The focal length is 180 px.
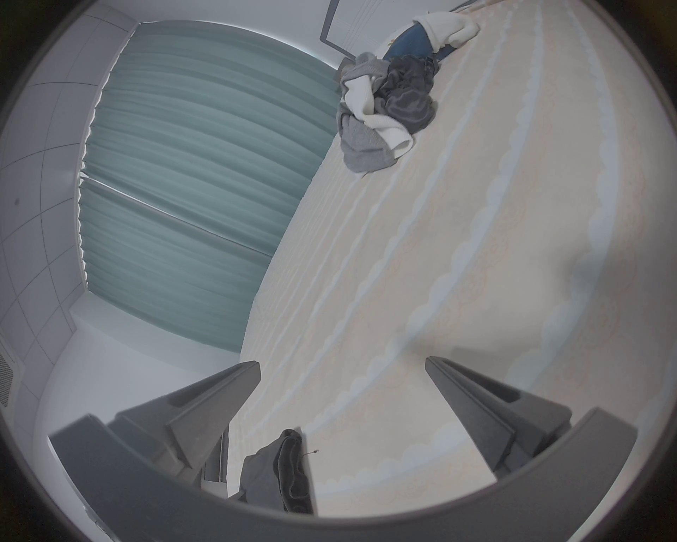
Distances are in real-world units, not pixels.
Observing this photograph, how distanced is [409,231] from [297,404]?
0.898 ft

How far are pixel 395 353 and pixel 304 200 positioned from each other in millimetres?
1008

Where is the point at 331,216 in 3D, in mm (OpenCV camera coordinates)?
(-14, -124, 405)

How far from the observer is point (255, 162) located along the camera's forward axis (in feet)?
4.074

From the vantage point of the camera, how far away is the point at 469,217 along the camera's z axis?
11.6 centimetres

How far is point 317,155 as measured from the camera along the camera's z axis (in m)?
1.321

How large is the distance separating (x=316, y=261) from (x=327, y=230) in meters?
0.074

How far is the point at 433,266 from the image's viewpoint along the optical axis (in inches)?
5.26

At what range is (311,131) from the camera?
1217 millimetres

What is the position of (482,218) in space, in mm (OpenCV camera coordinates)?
(102, -38, 107)

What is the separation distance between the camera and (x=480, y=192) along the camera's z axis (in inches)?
4.40

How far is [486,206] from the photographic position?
10.6cm

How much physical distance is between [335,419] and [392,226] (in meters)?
0.215

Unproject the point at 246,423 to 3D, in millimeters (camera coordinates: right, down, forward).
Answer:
(-276, 459, 419)

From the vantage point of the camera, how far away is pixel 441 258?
129 mm

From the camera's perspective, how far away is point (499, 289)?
3.35 inches

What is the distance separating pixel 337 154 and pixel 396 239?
2.172 feet

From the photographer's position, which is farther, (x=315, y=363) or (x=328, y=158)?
(x=328, y=158)

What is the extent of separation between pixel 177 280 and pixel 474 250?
2.272 meters

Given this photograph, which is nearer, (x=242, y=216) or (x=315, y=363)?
(x=315, y=363)

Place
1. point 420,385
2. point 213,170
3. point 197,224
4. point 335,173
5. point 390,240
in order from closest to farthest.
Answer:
point 420,385 → point 390,240 → point 335,173 → point 213,170 → point 197,224

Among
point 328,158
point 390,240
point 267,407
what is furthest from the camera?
point 328,158
